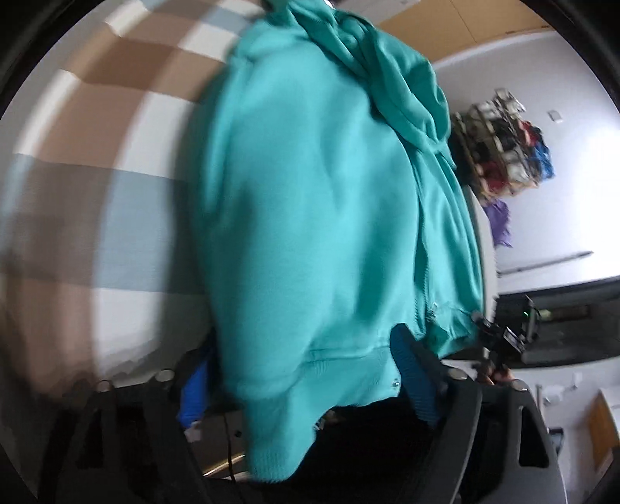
From the camera's point of view, is the surface at (x=394, y=69) or the surface at (x=503, y=370) farther away?
A: the surface at (x=394, y=69)
B: the surface at (x=503, y=370)
B
Give me the depth of the surface at (x=490, y=125).
A: 53.5 centimetres
B: 90.2 centimetres
C: 18.9 centimetres
D: 31.8 centimetres
B
Kindly provide the distance between the surface at (x=394, y=69) and the surface at (x=504, y=175).
A: 61.7 centimetres
B: 128.3 centimetres
C: 553.6 centimetres
D: 266.5 centimetres
B
For the log: distance between the surface at (x=490, y=125) and the surface at (x=503, y=370)?
A: 459.2 centimetres
B: 134.5 centimetres
C: 848.6 centimetres
D: 248.5 centimetres
B
